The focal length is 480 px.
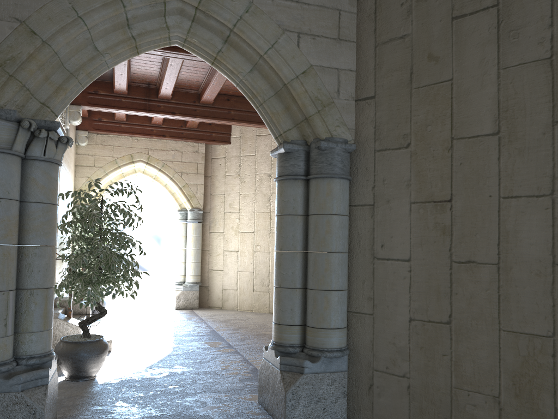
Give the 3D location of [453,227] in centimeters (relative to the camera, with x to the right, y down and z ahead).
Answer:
(96, -3, 266)

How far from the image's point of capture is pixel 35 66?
2.49 meters

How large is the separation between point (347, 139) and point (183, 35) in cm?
118

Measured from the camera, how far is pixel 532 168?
239 centimetres

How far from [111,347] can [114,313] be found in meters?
2.73

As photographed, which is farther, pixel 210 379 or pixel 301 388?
pixel 210 379

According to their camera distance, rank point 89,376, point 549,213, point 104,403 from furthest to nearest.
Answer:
point 89,376, point 104,403, point 549,213

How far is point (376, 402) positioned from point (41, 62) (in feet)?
8.82

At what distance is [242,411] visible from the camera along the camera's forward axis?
316cm

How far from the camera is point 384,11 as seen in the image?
3.02 metres

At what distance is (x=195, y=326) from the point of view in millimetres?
6588

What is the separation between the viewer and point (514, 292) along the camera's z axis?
2426 millimetres

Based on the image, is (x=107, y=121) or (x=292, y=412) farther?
(x=107, y=121)

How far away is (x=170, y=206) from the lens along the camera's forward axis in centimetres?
1022

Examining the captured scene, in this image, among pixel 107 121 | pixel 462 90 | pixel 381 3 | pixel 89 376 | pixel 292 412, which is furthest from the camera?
pixel 107 121

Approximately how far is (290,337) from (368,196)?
1.02m

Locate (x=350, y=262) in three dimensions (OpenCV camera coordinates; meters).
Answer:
(0.46, 0.20, 3.12)

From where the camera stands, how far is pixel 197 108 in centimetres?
696

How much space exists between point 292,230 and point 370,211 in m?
0.50

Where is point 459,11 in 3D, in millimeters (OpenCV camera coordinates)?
(1004, -1229, 2690)

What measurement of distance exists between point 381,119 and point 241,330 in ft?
13.2

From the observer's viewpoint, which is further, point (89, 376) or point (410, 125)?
point (89, 376)

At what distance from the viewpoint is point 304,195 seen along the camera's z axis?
308cm
